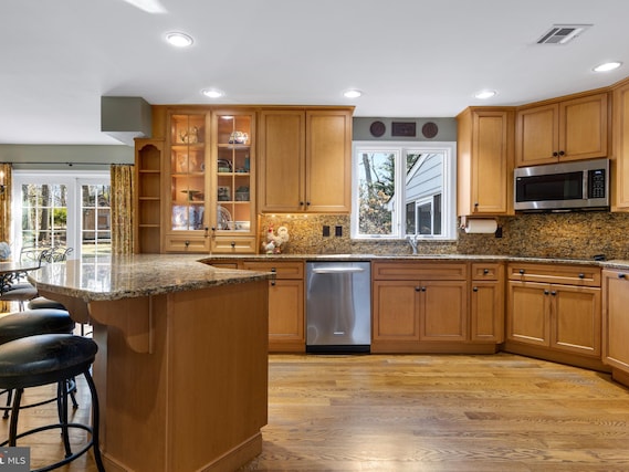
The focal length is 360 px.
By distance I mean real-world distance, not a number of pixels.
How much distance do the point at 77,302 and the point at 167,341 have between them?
0.61m

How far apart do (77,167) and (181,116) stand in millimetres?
2574

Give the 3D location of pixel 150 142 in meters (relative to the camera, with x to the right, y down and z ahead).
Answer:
(-1.72, -0.99, 3.73)

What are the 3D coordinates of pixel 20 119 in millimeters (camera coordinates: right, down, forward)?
(-3443, -1358, 4133)

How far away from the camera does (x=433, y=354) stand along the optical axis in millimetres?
3540

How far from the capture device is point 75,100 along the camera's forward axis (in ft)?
11.6

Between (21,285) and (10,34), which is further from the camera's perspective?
(21,285)

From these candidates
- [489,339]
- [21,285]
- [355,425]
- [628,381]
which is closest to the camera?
[355,425]

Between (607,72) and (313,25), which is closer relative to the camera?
(313,25)

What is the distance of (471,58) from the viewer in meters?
2.73

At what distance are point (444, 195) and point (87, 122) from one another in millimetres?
4315

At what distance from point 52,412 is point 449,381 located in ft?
9.24

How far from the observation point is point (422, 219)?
4285 mm

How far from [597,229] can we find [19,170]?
7.36 metres

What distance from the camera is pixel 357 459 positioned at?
6.11ft

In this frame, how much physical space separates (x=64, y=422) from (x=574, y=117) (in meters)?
4.56

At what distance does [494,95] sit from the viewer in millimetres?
3458

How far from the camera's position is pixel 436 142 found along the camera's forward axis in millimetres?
4147

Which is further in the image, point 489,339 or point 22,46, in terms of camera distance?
point 489,339

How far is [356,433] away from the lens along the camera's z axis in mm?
2091

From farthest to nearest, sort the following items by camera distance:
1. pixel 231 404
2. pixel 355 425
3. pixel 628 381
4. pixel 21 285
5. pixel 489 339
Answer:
pixel 21 285 > pixel 489 339 > pixel 628 381 > pixel 355 425 > pixel 231 404

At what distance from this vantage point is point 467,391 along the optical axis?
2668 mm

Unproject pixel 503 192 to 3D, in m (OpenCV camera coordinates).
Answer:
(1.96, -0.45, 3.77)
